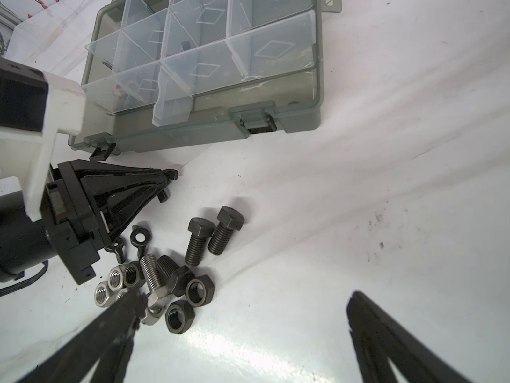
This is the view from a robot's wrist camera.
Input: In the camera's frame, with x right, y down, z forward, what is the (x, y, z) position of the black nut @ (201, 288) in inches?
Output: [-1.5, 3.8, 8.1]
